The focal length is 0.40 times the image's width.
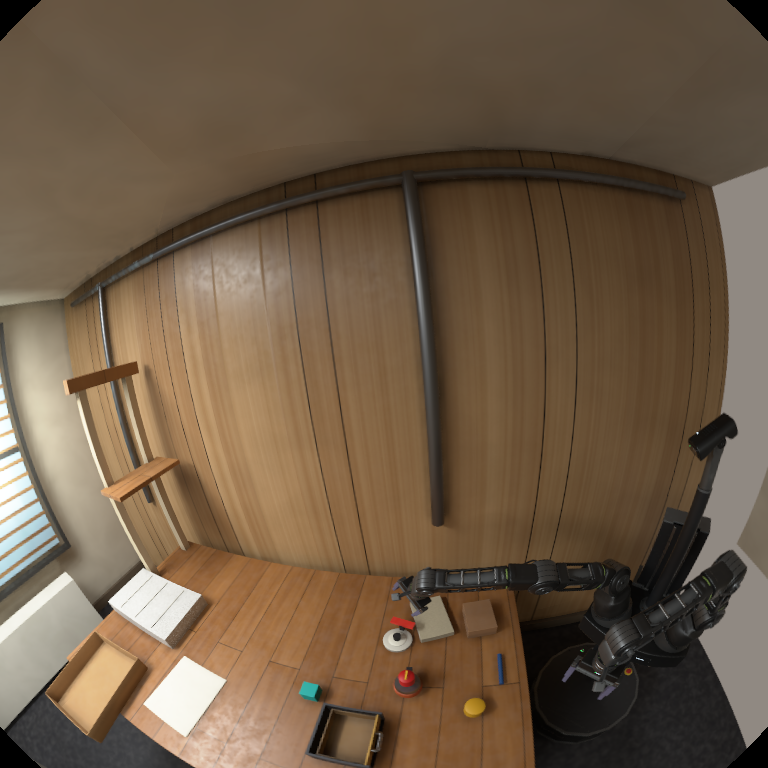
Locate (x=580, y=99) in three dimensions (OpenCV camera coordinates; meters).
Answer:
(0.584, -0.846, 0.504)

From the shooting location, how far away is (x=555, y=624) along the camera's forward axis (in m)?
1.375

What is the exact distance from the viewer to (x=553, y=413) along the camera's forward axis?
1131 mm

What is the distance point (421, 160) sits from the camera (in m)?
0.987

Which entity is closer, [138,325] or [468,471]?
[468,471]

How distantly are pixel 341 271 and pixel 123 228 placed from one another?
3.771 feet

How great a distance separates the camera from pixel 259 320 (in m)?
1.252

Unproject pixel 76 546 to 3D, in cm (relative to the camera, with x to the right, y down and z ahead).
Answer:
(-256.5, 135.5, 140.1)

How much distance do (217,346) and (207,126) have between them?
0.980 meters

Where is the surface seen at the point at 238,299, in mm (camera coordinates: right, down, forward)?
(-650, -377, 1247)

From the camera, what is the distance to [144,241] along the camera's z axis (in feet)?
4.089

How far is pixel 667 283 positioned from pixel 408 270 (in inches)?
45.74

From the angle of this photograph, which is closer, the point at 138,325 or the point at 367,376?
the point at 367,376

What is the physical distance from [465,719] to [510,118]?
6.558 ft

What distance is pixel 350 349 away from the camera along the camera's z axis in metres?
1.214

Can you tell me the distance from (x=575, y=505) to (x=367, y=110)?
1.772m

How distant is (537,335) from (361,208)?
2.747 feet

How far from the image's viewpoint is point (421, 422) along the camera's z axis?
48.60 inches

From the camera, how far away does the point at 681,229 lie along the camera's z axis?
0.814 metres

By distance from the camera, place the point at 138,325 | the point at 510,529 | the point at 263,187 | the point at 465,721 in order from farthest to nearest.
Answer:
the point at 138,325 → the point at 510,529 → the point at 263,187 → the point at 465,721

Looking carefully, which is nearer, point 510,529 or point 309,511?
point 510,529

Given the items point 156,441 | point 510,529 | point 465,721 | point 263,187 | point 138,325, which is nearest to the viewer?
point 465,721

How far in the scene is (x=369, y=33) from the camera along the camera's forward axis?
351 mm
